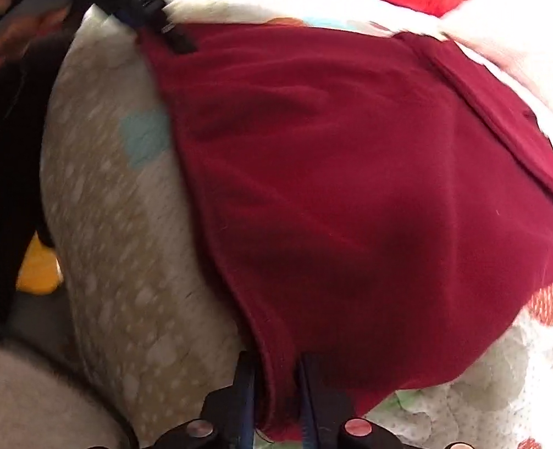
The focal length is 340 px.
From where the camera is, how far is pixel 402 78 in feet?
0.929

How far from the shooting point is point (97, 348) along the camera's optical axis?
142mm

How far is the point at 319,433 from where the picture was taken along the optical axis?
71 millimetres

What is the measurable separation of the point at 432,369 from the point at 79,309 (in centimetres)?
17.8

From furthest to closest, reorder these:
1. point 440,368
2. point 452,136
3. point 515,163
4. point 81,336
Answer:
point 515,163, point 452,136, point 81,336, point 440,368

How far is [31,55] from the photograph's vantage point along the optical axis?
0.274m

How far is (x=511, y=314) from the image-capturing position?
14.8 centimetres

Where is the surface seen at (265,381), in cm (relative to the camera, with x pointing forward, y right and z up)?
(10.3, -0.4, -5.2)

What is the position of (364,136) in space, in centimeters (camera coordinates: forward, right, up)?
(20.4, 5.5, 5.6)

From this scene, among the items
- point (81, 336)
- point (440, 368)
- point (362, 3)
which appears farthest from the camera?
point (362, 3)

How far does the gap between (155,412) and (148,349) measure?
0.026 meters

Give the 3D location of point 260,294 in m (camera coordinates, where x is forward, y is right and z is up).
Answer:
(0.130, -0.006, -0.027)

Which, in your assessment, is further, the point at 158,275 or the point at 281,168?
the point at 281,168

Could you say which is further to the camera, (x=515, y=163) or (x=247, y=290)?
(x=515, y=163)

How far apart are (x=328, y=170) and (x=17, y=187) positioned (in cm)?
27.9

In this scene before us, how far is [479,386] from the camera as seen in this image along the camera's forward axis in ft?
0.434

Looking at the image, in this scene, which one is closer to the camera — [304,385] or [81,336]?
[304,385]

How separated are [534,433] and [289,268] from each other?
166 millimetres

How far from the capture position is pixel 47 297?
28.3 centimetres

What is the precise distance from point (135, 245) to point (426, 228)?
0.140 metres

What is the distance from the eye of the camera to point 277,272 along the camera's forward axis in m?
0.137

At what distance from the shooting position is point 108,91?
0.757 ft

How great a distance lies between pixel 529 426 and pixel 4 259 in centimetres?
42.7
